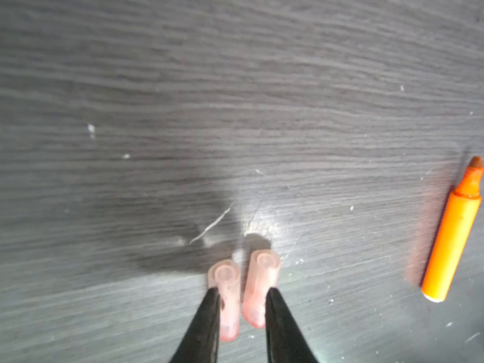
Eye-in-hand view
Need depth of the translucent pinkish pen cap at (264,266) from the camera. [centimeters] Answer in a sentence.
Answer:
Along the camera's viewing axis, the translucent pinkish pen cap at (264,266) is 10.3 cm out.
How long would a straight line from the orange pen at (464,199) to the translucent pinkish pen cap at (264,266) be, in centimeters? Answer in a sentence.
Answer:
Between the orange pen at (464,199) and the translucent pinkish pen cap at (264,266), the distance is 15.0 cm.
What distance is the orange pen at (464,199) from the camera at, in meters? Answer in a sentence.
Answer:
The camera is separated from the orange pen at (464,199) by 0.145 m.
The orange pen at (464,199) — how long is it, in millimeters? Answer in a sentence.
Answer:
Based on the photo, the length of the orange pen at (464,199) is estimated at 117 mm.
